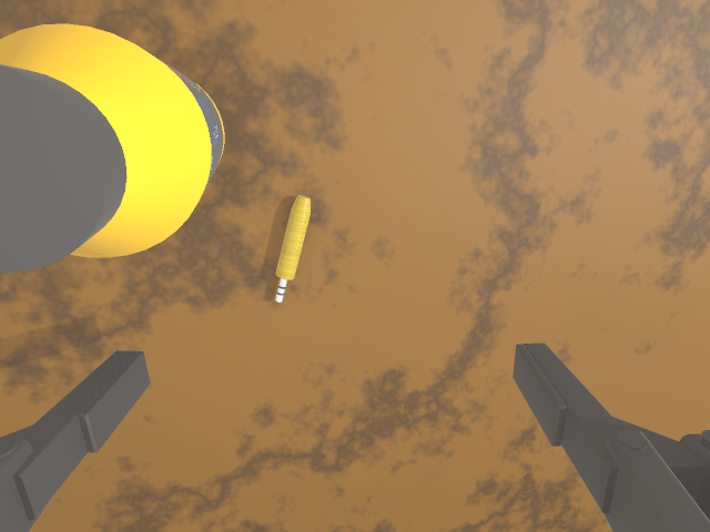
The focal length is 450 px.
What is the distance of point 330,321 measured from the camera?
24.5 centimetres

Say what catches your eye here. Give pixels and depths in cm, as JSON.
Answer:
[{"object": "plug", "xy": [293, 243], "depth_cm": 21.7}, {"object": "bottle", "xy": [84, 154], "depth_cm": 6.6}]

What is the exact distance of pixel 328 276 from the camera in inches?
9.32

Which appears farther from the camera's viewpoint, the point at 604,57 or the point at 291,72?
the point at 604,57

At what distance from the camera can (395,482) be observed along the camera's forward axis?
0.962 ft

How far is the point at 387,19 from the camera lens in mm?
204

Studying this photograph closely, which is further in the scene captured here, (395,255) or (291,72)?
(395,255)

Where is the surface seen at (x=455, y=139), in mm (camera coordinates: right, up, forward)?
(51, 65, 229)

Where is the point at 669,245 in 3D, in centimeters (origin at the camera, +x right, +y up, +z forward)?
(19.9, 1.3, 28.3)

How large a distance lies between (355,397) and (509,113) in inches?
7.04

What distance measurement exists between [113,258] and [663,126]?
302 millimetres

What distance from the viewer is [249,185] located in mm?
213

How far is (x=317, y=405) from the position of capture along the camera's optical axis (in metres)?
0.261

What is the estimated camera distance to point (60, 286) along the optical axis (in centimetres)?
20.8

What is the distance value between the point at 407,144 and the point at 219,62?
9.4cm

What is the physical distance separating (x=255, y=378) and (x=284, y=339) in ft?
0.090

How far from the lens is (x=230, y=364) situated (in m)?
0.240

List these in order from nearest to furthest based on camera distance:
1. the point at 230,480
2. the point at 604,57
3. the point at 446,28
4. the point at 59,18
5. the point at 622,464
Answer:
the point at 622,464, the point at 59,18, the point at 446,28, the point at 604,57, the point at 230,480
